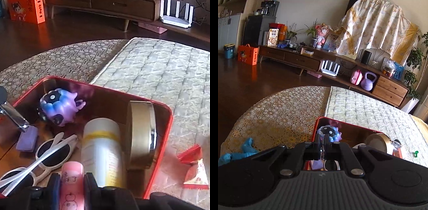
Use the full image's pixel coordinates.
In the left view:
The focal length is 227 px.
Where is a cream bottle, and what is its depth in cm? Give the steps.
Position in the image: (102, 152)
Endpoints: (81, 155), (121, 151)
Apparent size = sqrt((121 - 81)**2 + (155 - 151)**2) = 40 px
True size ~ 4.2 cm
Distance = focal length * true size / apparent size = 227 * 4.2 / 40 = 23.8 cm
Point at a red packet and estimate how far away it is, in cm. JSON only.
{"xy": [195, 170], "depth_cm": 23.4}
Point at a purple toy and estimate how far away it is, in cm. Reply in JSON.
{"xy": [59, 106], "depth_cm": 28.3}
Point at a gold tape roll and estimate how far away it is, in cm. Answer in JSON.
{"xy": [141, 140], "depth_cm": 20.8}
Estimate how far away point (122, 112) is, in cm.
28.7
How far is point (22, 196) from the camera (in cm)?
8.7
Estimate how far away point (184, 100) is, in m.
0.348
